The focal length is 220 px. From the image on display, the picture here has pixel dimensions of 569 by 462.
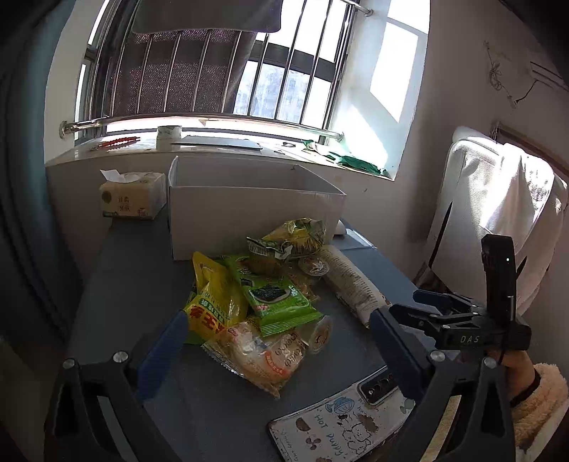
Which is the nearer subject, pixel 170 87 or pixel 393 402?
pixel 393 402

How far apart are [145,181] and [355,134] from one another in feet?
3.040

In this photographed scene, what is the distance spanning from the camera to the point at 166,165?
0.453m

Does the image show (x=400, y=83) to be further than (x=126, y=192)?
Yes

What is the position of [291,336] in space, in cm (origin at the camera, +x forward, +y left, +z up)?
(21.7, -1.2, -9.5)

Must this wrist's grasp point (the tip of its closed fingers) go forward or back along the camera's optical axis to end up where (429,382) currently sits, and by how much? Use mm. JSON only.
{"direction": "back", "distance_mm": 76}

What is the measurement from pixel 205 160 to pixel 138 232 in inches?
8.08

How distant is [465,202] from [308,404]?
30.05 inches

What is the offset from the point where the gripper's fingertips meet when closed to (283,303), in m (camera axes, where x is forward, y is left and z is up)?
(0.106, -0.004, -0.028)

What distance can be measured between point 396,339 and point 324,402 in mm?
141

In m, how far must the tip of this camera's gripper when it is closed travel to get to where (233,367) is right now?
0.094

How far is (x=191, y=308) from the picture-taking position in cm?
19.5

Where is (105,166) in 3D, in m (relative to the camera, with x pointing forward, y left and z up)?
(0.383, 0.430, 0.198)

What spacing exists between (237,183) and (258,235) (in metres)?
0.196

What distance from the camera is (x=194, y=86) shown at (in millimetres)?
680

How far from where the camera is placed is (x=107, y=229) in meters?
0.465

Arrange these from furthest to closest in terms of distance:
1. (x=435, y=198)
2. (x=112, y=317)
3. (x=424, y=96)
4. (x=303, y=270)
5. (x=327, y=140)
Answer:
(x=327, y=140) > (x=435, y=198) > (x=424, y=96) > (x=303, y=270) > (x=112, y=317)

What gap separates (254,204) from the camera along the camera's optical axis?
308mm

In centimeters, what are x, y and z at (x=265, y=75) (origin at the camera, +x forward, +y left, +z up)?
(74.9, 6.4, 75.5)

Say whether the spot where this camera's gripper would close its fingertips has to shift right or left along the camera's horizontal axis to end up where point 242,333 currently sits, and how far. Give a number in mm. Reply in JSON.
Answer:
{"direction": "left", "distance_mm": 37}

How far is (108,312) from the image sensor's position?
19.9cm

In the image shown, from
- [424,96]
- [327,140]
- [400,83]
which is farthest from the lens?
[327,140]

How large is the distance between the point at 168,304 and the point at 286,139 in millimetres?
1061

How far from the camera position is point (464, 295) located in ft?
2.077

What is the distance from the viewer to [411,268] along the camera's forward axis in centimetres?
118.0

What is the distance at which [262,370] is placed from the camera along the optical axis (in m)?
0.174
